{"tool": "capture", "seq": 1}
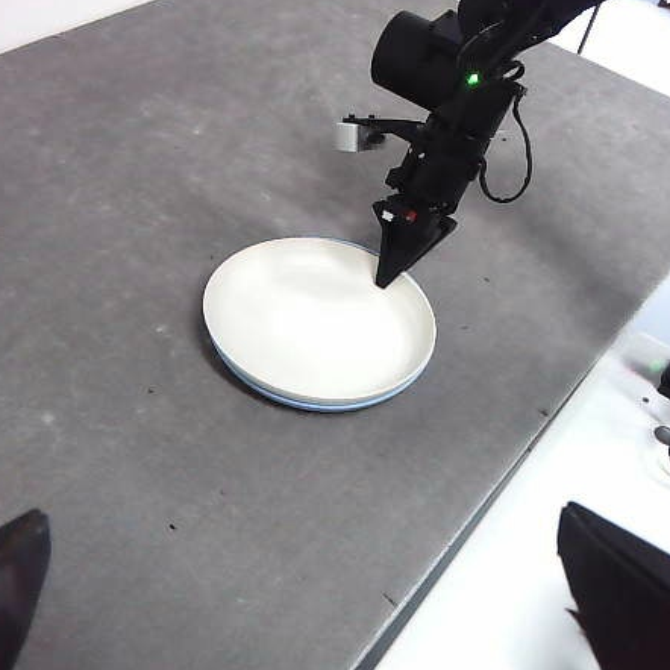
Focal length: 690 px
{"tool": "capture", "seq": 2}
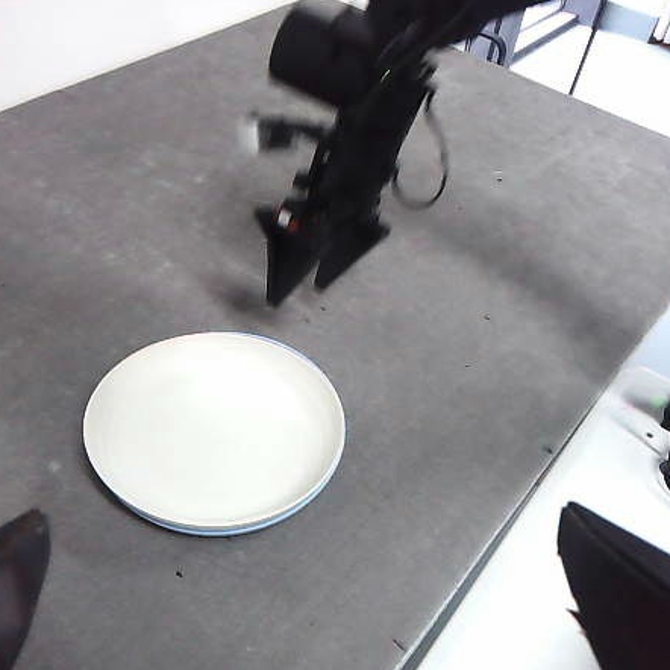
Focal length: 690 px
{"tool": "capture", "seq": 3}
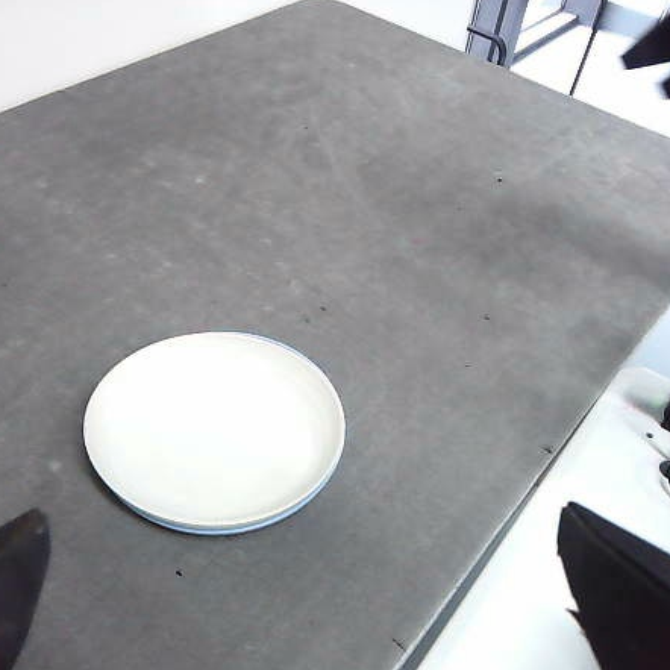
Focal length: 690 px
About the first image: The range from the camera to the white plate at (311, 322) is 613 mm.
